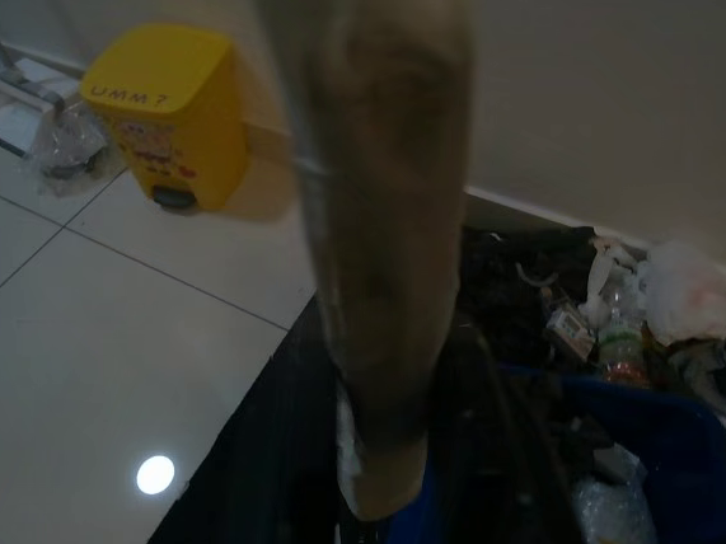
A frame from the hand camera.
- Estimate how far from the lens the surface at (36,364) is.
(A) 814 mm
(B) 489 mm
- (A) 814 mm
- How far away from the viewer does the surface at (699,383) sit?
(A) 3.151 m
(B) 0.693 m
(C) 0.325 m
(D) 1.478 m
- (B) 0.693 m
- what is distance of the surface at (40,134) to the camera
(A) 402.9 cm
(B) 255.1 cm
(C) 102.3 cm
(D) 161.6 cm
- (C) 102.3 cm
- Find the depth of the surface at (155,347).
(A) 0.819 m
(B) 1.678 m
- (A) 0.819 m
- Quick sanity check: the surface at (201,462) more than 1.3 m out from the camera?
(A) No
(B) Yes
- (A) No
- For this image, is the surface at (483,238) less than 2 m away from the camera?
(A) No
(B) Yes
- (B) Yes
